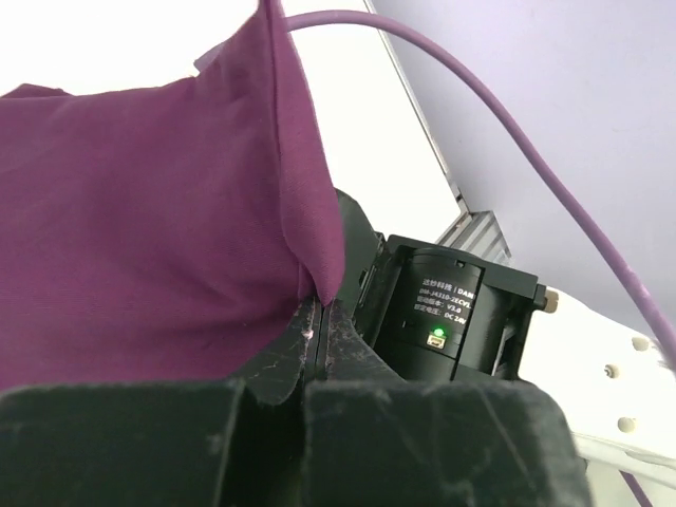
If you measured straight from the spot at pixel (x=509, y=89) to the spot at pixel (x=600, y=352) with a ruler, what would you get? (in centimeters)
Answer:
The distance is about 41.8 cm.
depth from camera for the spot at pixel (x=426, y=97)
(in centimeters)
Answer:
It's roughly 57.9 cm from the lens.
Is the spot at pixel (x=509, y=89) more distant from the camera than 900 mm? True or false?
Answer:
false
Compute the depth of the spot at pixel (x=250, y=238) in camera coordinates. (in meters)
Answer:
It's roughly 0.159 m from the lens.
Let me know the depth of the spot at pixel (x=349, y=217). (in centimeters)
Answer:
Maybe 18.1 cm.
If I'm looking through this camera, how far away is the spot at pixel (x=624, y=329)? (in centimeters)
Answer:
18.3 cm, roughly.
